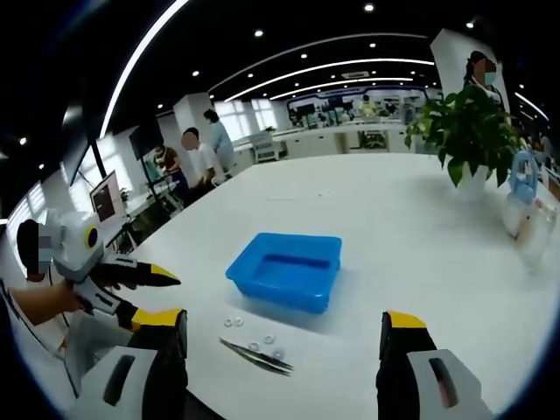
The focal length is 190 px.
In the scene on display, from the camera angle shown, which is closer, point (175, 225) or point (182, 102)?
point (175, 225)

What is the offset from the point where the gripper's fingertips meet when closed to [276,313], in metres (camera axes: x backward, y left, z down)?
(-0.135, 0.013, 0.080)

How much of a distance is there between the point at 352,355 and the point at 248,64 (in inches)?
162.38

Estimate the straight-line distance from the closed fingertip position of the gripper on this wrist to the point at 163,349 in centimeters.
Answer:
9.3

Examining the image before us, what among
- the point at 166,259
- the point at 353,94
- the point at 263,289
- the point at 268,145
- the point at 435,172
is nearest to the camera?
the point at 263,289

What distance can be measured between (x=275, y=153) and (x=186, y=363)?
2.869m

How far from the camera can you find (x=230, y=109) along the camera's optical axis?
14.460ft

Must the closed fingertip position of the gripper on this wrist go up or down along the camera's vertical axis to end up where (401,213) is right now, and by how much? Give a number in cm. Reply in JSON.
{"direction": "up", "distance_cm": 8.3}

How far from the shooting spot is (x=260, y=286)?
0.263 meters

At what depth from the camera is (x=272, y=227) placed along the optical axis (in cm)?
47.8

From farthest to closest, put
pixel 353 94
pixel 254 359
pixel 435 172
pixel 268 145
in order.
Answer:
1. pixel 353 94
2. pixel 268 145
3. pixel 435 172
4. pixel 254 359

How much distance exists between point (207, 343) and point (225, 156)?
226.5 cm

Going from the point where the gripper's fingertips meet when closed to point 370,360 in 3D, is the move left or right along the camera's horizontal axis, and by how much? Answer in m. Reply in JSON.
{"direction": "right", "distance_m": 0.103}

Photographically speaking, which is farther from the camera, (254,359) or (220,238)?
(220,238)

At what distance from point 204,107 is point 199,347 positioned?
168.05 inches

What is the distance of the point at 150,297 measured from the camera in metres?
0.339

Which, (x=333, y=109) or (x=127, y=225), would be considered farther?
(x=333, y=109)

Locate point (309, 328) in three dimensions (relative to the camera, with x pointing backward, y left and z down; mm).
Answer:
(-225, -37, 149)

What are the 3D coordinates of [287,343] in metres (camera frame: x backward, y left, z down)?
(-0.213, -0.007, 0.165)

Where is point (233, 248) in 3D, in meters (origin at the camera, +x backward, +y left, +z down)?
(-0.442, 0.122, 0.067)

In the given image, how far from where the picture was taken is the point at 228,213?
63.6 cm

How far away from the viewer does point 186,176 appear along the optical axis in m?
2.217

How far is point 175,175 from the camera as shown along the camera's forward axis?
2092mm

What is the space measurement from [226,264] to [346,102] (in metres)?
5.511

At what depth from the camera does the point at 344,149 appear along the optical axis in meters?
2.813

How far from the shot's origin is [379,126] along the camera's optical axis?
209.3cm
